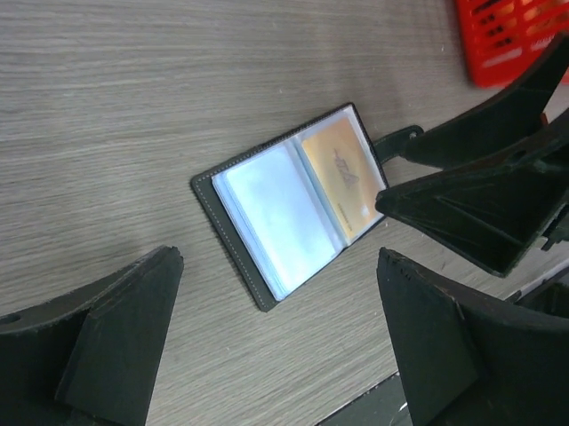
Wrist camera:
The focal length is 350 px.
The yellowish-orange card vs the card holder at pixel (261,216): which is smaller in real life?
The yellowish-orange card.
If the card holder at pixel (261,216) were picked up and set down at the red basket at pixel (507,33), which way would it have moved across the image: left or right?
Right.
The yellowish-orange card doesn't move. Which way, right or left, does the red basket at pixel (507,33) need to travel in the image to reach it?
Left.
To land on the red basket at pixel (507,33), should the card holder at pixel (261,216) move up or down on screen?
Up.
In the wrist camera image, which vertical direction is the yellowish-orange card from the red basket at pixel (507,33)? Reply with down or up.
Down.
